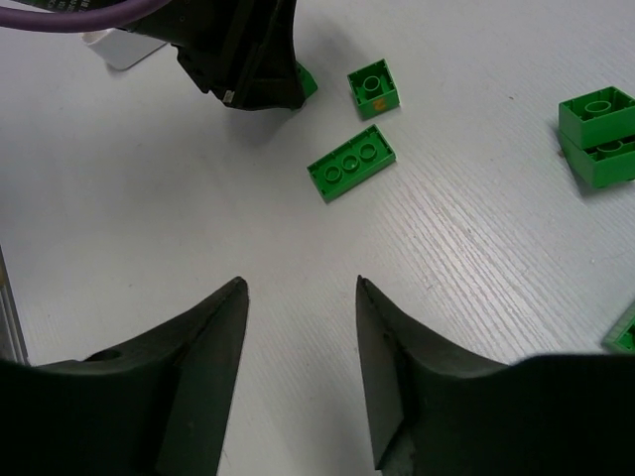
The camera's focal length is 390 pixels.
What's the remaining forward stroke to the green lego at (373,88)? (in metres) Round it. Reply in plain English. Looks like 0.21 m.
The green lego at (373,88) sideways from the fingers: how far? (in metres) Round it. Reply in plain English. 0.05 m right, approximately.
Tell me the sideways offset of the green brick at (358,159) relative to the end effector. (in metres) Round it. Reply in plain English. Should be 0.04 m right.
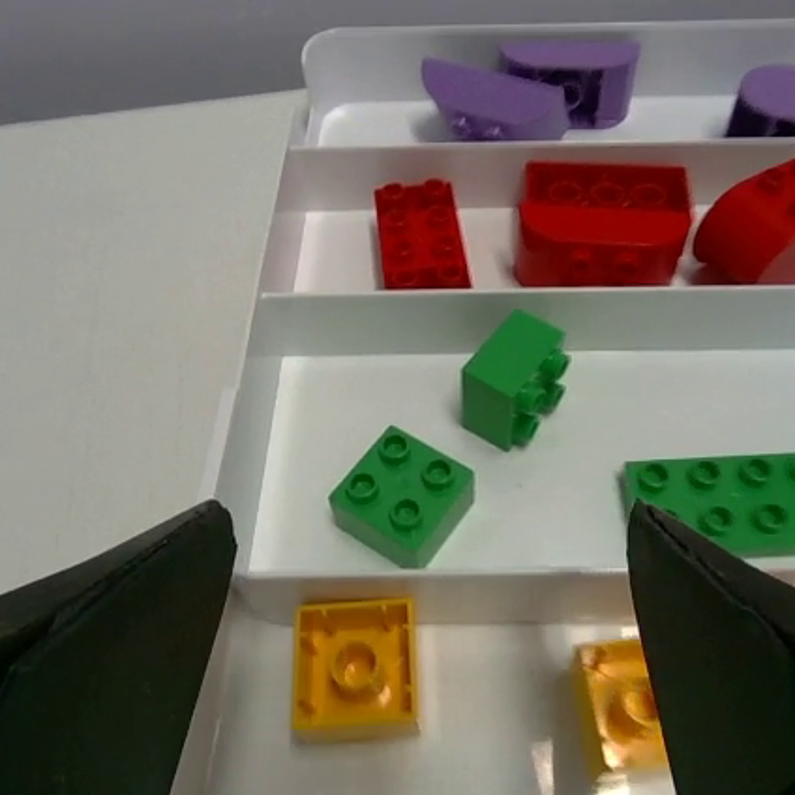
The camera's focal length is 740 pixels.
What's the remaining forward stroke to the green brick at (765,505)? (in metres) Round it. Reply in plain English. Looks like 0.04 m.
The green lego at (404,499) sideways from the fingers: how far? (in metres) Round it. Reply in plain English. 0.01 m left, approximately.
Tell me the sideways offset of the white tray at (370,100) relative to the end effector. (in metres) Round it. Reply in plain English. Should be 0.04 m left.
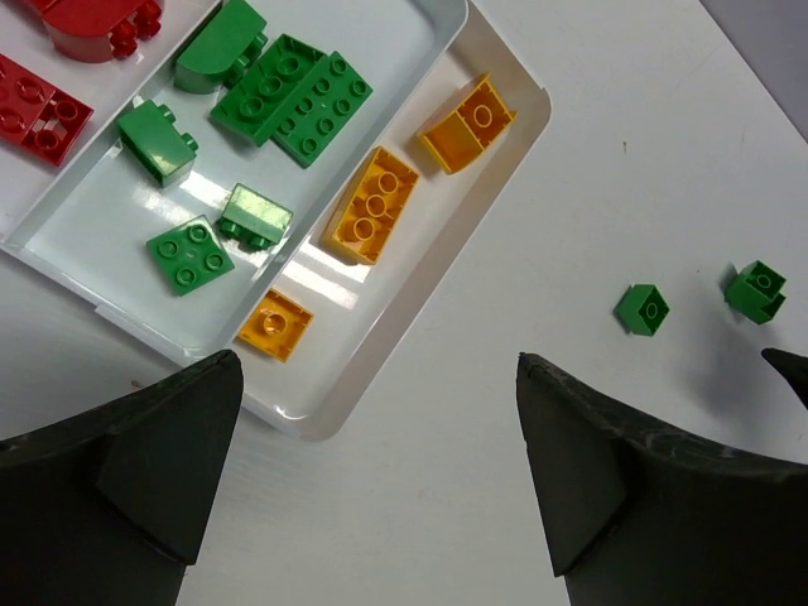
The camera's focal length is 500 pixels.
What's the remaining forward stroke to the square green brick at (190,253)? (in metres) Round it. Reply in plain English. Looks like 0.10 m.
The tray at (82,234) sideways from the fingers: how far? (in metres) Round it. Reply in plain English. 0.15 m left, approximately.
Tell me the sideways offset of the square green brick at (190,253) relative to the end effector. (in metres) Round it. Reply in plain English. Should be 0.10 m left.
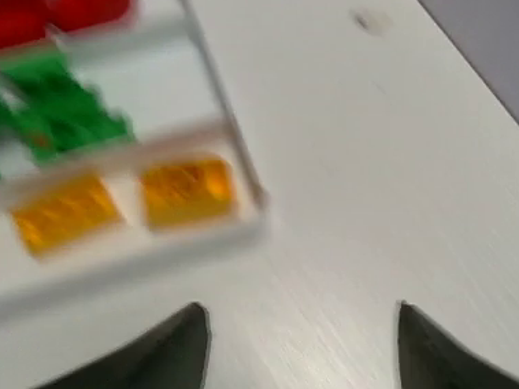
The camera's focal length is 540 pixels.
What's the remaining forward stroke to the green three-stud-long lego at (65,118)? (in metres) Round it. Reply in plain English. Looks like 0.24 m.
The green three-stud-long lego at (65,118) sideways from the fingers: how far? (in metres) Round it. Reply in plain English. 0.18 m left, approximately.
